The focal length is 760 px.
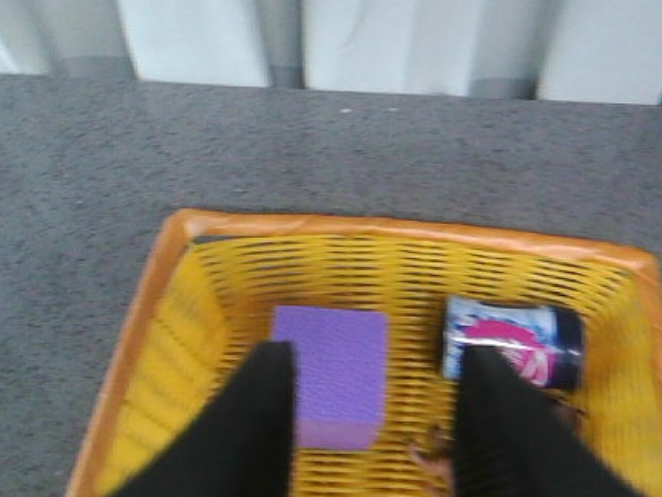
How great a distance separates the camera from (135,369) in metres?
0.39

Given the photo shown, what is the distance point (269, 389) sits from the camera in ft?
0.34

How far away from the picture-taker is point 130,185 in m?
0.53

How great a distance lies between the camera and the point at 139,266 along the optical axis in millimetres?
500

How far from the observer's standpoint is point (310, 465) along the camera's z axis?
0.43 m

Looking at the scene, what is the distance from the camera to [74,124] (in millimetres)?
561

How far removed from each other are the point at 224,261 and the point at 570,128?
28.9 centimetres

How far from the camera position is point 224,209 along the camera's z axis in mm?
524

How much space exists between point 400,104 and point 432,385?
231 millimetres

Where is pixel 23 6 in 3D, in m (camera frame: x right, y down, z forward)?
(-0.222, -0.175, 0.561)

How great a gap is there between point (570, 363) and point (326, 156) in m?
0.23

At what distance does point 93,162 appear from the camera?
0.54m

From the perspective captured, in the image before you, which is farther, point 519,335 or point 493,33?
point 493,33

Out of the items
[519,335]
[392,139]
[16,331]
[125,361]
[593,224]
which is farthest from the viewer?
[392,139]

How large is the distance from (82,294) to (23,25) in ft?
0.72

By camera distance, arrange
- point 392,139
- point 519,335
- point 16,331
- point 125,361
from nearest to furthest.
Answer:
point 125,361 → point 519,335 → point 16,331 → point 392,139

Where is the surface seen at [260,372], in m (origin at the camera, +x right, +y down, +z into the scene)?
(-0.009, 0.017, 0.104)

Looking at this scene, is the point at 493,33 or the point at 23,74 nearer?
the point at 493,33

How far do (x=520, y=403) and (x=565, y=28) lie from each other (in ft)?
1.56

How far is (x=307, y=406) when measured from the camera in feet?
1.25

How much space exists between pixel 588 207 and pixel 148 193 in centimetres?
30.7

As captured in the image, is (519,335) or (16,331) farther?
(16,331)

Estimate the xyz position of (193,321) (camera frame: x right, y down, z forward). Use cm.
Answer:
(-7.7, 4.1, 43.7)
